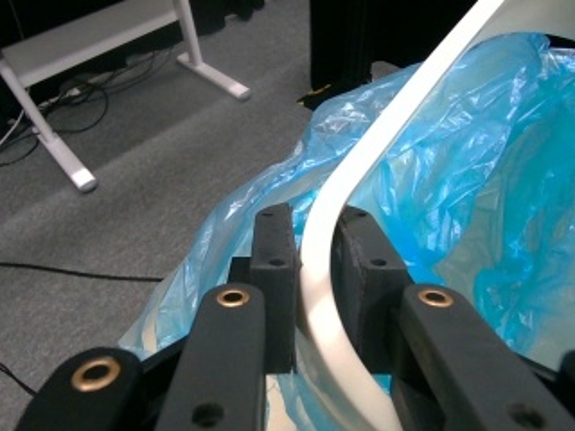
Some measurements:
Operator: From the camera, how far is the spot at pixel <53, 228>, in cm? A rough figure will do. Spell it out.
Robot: One hundred twenty-nine centimetres
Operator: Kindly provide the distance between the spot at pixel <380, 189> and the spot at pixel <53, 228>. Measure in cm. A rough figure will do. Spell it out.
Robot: One hundred forty-three centimetres
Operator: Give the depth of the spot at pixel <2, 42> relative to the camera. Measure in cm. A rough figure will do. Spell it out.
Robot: One hundred forty-three centimetres
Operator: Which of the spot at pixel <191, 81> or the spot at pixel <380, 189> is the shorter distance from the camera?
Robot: The spot at pixel <380, 189>
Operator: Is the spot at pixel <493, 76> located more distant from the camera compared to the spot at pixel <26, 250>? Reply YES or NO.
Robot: NO
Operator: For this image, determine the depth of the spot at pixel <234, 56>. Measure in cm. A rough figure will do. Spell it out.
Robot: One hundred ninety-two centimetres
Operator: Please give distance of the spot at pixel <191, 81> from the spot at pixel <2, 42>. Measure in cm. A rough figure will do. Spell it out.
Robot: Seventy-three centimetres
